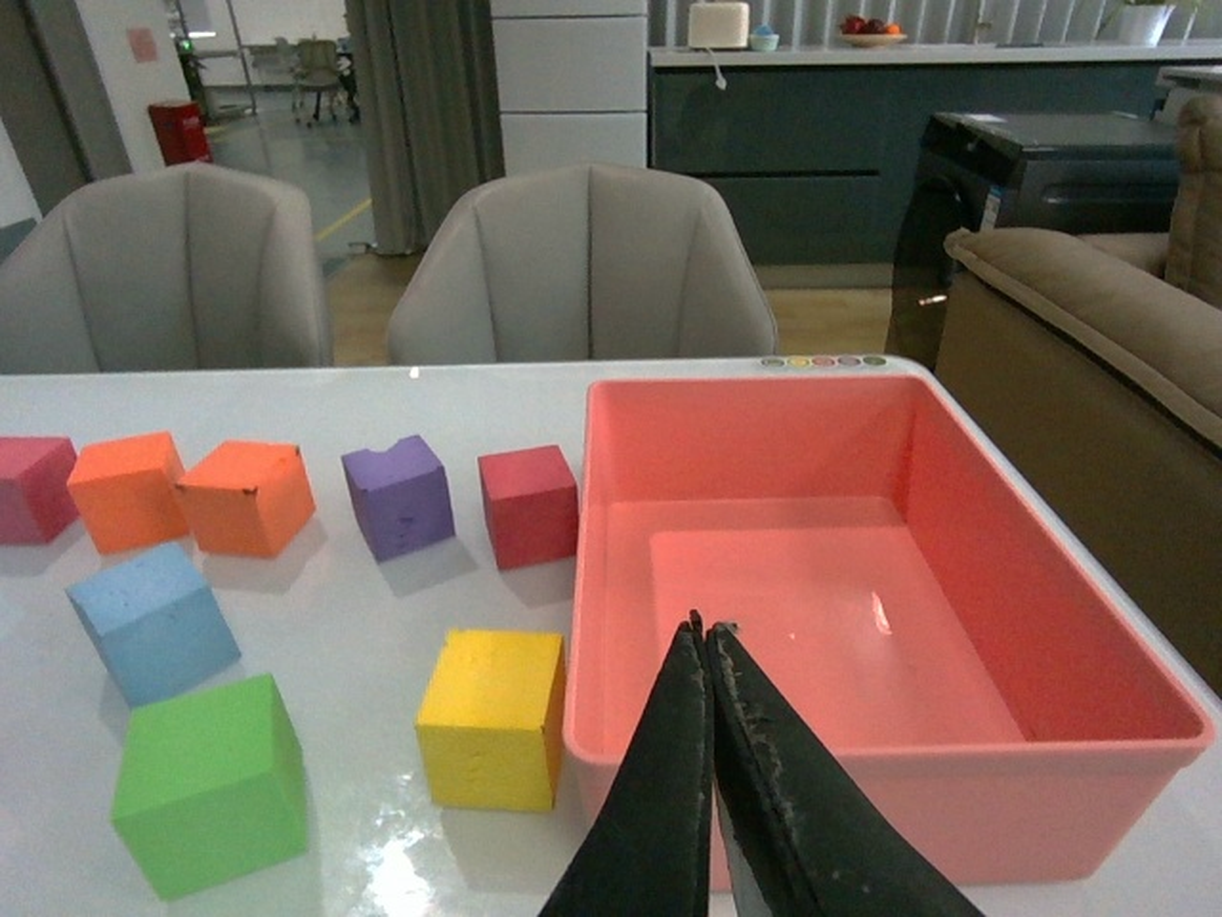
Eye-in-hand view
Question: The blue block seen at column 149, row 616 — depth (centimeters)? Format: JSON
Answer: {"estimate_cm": 40.8}

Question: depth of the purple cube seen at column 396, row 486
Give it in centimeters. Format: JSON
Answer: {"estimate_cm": 51.9}

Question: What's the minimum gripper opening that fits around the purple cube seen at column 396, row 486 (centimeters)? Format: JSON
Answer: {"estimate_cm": 6.7}

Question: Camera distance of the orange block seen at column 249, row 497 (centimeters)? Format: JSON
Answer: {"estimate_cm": 51.9}

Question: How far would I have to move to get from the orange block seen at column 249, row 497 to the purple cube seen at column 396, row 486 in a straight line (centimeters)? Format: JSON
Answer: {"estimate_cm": 10.2}

